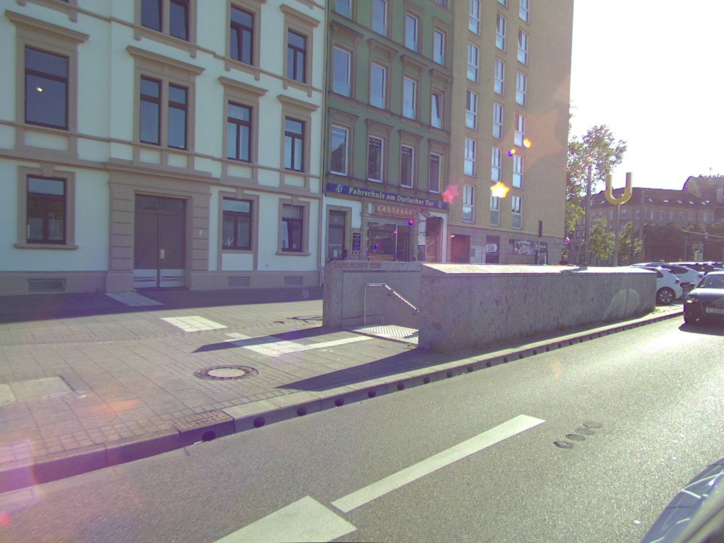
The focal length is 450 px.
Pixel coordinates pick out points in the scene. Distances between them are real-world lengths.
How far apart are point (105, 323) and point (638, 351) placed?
32.3 feet

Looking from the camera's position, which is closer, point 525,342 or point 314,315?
point 525,342

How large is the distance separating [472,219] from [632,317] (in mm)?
15642

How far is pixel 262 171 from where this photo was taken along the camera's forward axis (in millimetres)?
17381

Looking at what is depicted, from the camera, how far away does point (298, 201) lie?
18650mm

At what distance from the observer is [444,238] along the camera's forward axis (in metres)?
25.7

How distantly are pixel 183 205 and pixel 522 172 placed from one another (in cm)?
2393

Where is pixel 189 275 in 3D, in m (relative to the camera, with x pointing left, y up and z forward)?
(6.06, -0.13, 15.41)

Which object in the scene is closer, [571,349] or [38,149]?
[571,349]

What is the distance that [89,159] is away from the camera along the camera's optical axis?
42.7 ft

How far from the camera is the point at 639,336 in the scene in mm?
9876

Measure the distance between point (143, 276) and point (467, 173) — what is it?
19.0 meters

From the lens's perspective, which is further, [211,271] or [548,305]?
[211,271]

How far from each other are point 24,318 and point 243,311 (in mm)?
4503

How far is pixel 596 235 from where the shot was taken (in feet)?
151

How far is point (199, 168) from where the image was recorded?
15414 mm

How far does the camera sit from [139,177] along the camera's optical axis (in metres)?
14.1

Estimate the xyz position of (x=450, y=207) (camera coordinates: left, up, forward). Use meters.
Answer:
(-4.95, 3.52, 25.72)

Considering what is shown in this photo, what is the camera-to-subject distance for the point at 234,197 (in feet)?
55.1

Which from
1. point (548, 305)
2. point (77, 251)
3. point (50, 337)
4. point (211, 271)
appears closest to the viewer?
point (50, 337)

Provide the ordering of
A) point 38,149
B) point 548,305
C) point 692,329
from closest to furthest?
point 548,305
point 692,329
point 38,149

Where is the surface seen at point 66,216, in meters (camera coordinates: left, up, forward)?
(8.80, 1.58, 12.85)

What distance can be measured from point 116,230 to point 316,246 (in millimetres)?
8114
